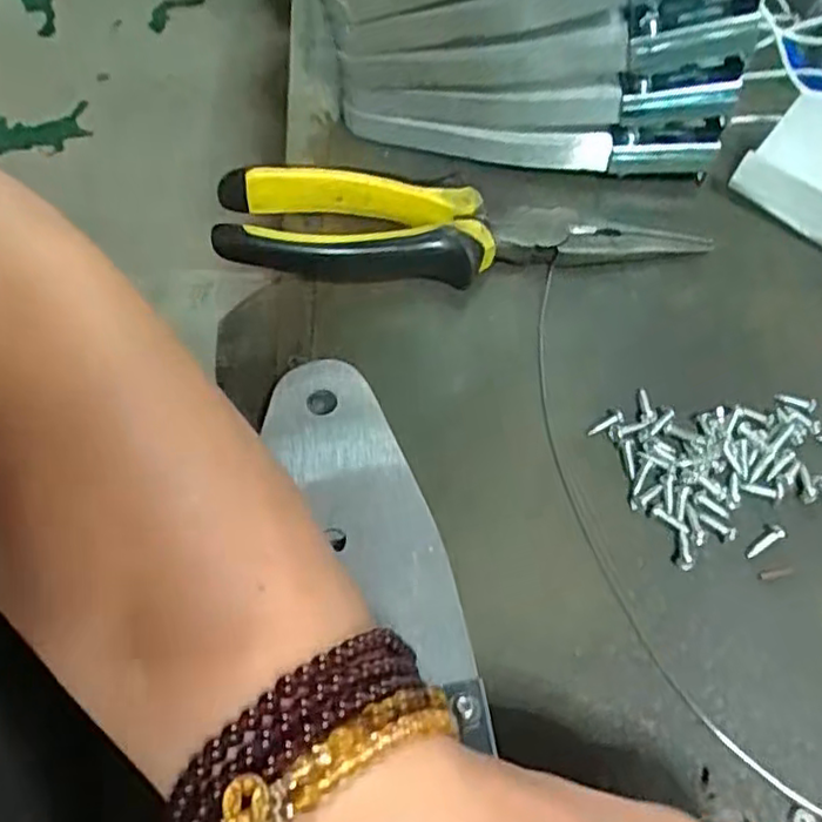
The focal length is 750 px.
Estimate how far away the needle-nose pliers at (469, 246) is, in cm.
29.2
